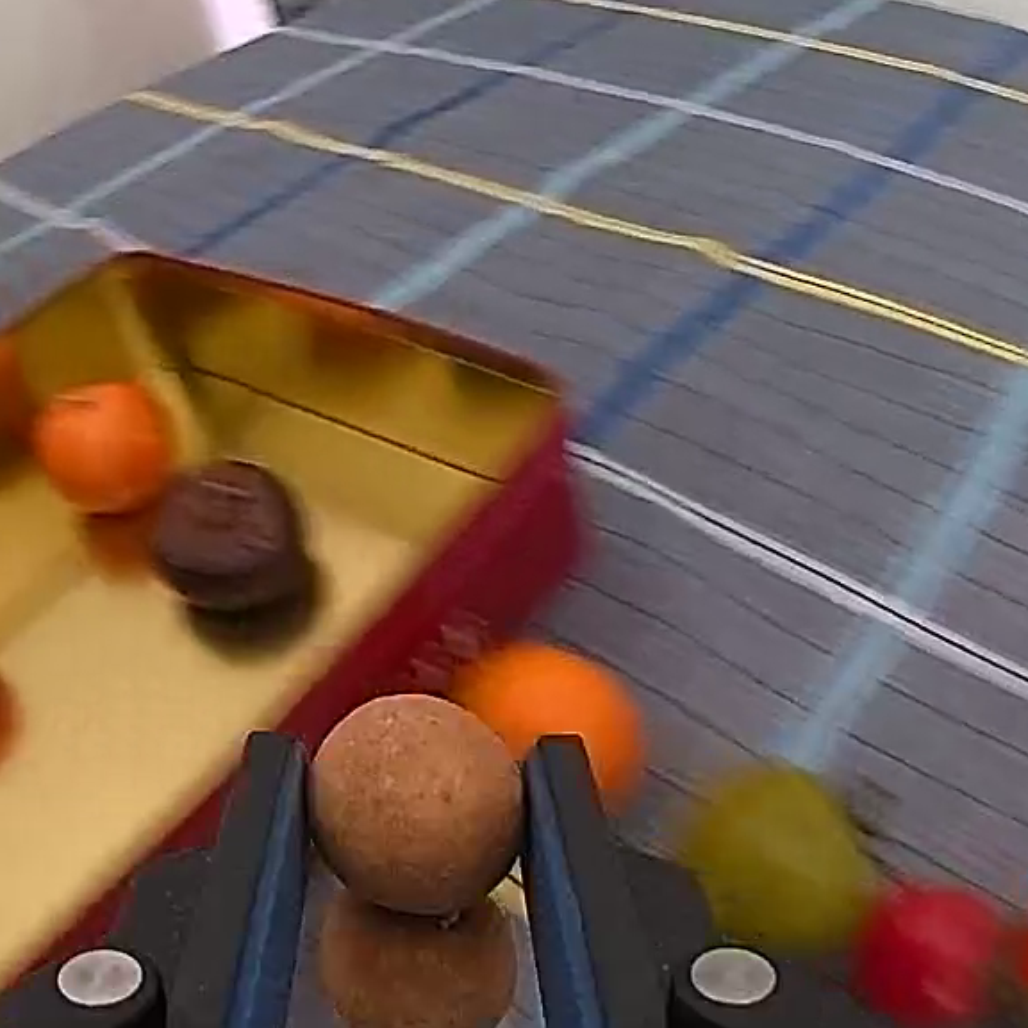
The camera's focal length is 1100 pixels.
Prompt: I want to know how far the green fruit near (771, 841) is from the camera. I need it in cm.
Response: ~17.9 centimeters.

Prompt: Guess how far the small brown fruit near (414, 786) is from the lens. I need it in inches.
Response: ~4.3 inches.

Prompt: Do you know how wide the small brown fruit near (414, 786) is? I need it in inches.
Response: ~0.8 inches.

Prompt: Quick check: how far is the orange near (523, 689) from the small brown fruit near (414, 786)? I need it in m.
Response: ~0.107 meters.

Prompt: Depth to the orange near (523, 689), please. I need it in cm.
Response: ~21.3 centimeters.

